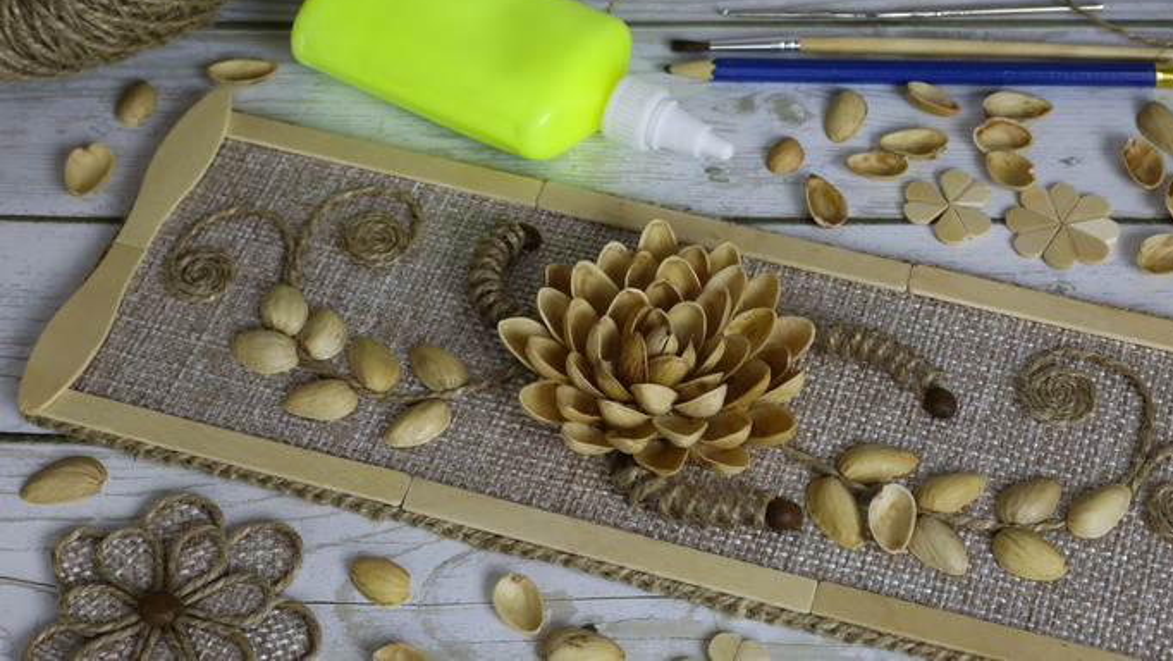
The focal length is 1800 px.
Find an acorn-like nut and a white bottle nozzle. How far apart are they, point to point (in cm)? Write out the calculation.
Acorn-like nut: at (64, 481), depth ≈ 52.6 cm
White bottle nozzle: at (657, 121), depth ≈ 55.6 cm
Offset in the image plane ≈ 20.4 cm
Depth offset = 55.6 - 52.6 = 3.0 cm
Distance = √(offset in the image plane² + depth offset²) = √(20.4² + 3.0²) = 20.6 cm
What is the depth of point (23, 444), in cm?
53.6
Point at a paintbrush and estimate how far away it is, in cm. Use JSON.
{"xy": [955, 47], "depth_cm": 58.9}
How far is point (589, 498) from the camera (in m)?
0.517
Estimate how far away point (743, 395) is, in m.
0.490
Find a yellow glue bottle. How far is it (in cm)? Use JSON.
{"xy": [485, 54], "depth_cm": 55.2}
